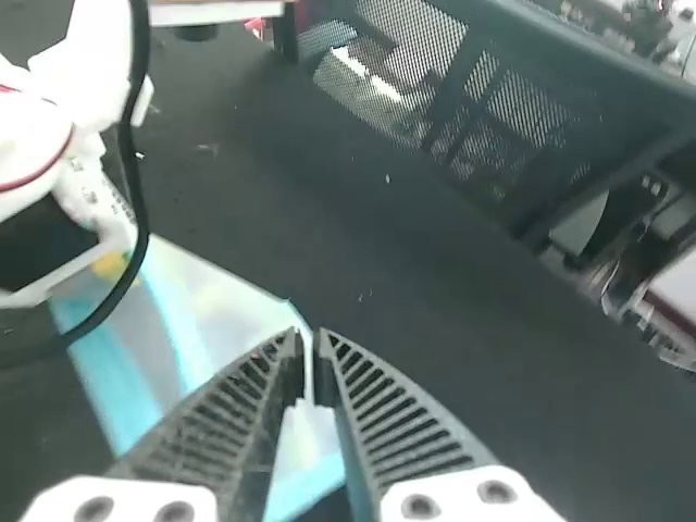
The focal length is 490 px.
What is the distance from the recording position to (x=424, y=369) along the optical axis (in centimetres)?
37.5

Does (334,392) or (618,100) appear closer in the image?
(334,392)

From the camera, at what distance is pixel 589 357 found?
432 millimetres

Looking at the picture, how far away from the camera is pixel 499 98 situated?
0.504 metres

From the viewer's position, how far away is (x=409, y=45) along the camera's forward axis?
1.712ft

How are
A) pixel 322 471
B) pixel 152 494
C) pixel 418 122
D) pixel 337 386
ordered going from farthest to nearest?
pixel 418 122 → pixel 322 471 → pixel 337 386 → pixel 152 494

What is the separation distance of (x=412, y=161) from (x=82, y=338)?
36.2 cm

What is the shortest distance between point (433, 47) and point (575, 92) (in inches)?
5.76

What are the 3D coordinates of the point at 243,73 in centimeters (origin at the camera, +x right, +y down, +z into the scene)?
(-10.8, -19.8, 54.3)

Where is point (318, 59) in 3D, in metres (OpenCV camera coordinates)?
(-0.028, -0.234, 0.595)

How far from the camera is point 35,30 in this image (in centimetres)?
51.3

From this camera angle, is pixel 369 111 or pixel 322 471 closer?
pixel 322 471

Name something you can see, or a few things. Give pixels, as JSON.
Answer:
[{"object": "black cable", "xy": [128, 274]}]

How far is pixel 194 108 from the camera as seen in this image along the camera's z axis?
0.484 m

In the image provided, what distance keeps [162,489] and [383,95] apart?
0.551 m

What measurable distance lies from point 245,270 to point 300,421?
124mm

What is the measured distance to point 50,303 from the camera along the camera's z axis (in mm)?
322

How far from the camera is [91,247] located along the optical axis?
273 mm
